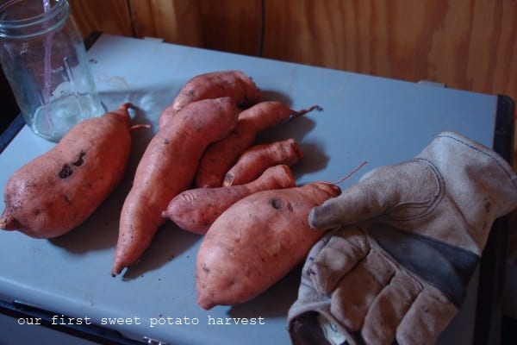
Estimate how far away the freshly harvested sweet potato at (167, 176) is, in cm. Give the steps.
Edges: (235, 101), (111, 274)
True size ≈ 22.9 cm
Size in the image = √((235 - 111)² + (274 - 101)²) = 213 px
Focal length ≈ 600 px
Distance from the camera = focal length × true size / size in the image = 600 × 22.9 / 213 = 64.5 cm
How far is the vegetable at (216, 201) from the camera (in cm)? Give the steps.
Edges: (175, 224), (286, 165)
True size ≈ 13.2 cm
Size in the image = √((286 - 175)² + (224 - 165)²) = 126 px
Distance from the camera = focal length × true size / size in the image = 600 × 13.2 / 126 = 62.9 cm
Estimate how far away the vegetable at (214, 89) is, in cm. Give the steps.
Edges: (159, 116), (260, 91)
True size ≈ 12.9 cm
Size in the image = √((260 - 159)² + (116 - 91)²) = 104 px
Distance from the camera = focal length × true size / size in the image = 600 × 12.9 / 104 = 74.4 cm
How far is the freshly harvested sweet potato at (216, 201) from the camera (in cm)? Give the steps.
Edges: (174, 223), (284, 164)
True size ≈ 13.1 cm
Size in the image = √((284 - 174)² + (223 - 164)²) = 125 px
Distance from the camera = focal length × true size / size in the image = 600 × 13.1 / 125 = 62.9 cm
